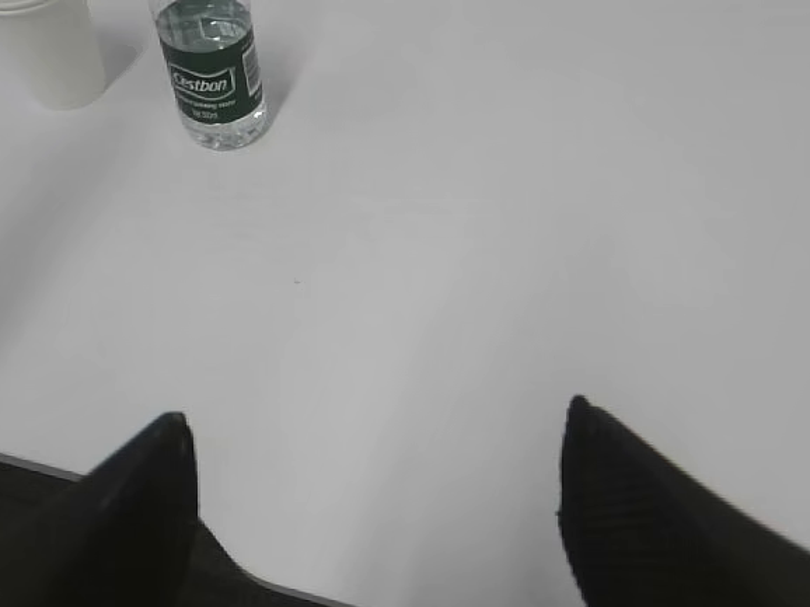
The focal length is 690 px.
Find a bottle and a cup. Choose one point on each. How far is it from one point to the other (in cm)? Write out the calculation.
Bottle: pixel (212, 72), depth ≈ 42.1 cm
Cup: pixel (55, 58), depth ≈ 46.0 cm
Gap across the image ≈ 11.6 cm
Depth gap = 46.0 − 42.1 = 3.9 cm
Straight-line distance = √(gap across the image² + depth gap²) = √(11.6² + 3.9²) = 12.2 cm
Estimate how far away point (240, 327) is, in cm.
39.2
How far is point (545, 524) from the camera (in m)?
0.331
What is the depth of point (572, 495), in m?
0.115
